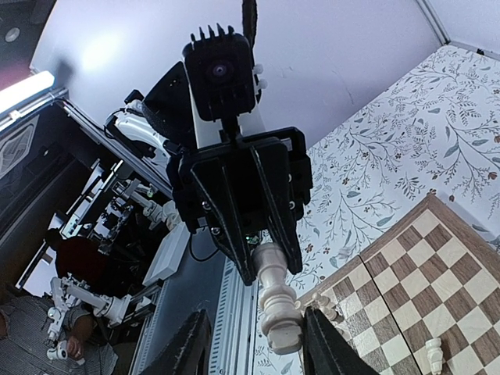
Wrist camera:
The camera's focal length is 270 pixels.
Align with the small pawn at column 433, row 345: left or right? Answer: right
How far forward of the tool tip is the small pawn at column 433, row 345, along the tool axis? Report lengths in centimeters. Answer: 4.1 centimeters
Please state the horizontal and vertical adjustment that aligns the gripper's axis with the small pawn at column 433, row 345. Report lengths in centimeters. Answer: right by 18.1 centimeters, down by 13.9 centimeters
